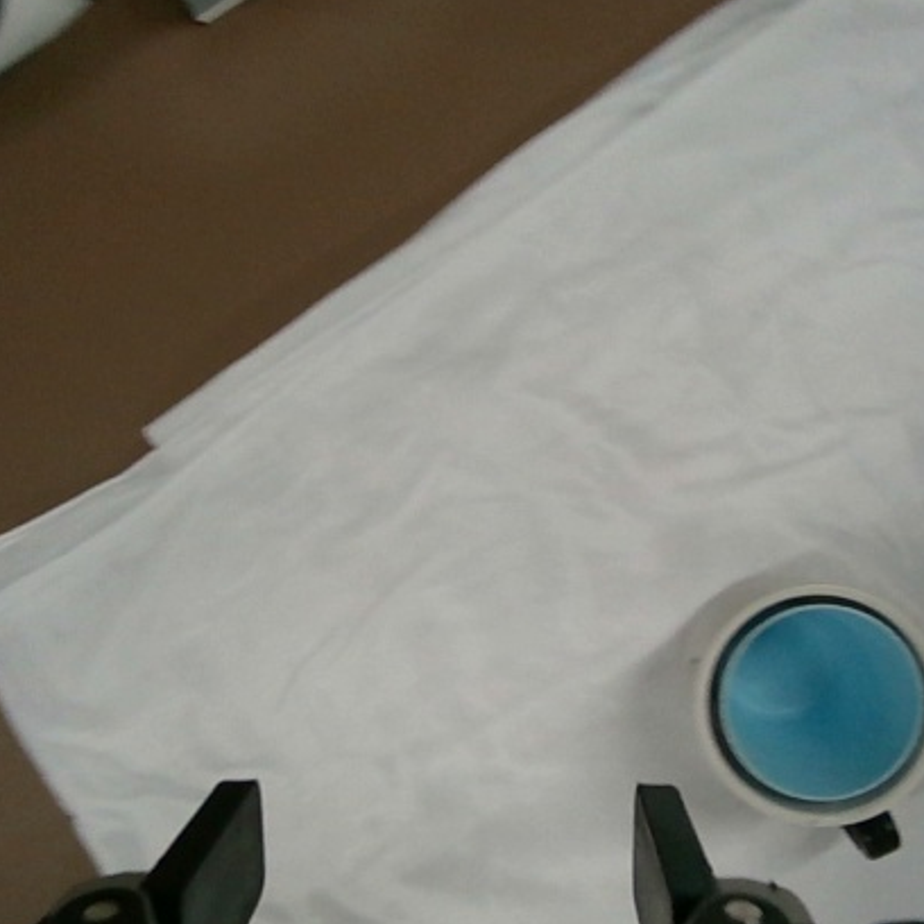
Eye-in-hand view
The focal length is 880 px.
Left of the end effector or right of it, where's the cloth @ x=852, y=288?
Right.
What vertical offset, in the gripper frame, lies between the cloth @ x=852, y=288 and the gripper's approach axis? No need to be exact.
Up by 15 centimetres.
How far off is the cup @ x=802, y=766 from the hand's fingertips? No need to be exact.
23 centimetres.
How much does the wrist need to advance for the fingertips to be even with the cloth @ x=852, y=288? No need to be exact.
27 centimetres.
